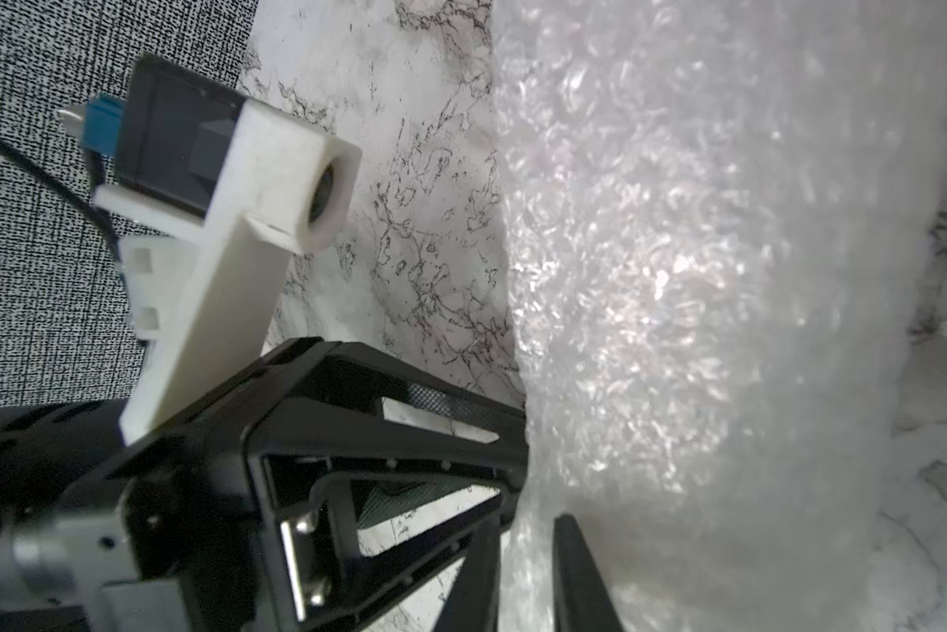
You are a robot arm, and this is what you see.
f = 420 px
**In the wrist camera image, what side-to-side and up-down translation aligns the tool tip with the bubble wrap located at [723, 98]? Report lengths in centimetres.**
right 3.2, up 8.7

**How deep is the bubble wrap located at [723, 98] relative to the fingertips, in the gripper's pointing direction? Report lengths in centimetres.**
1.4

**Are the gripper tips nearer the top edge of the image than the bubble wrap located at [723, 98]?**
no

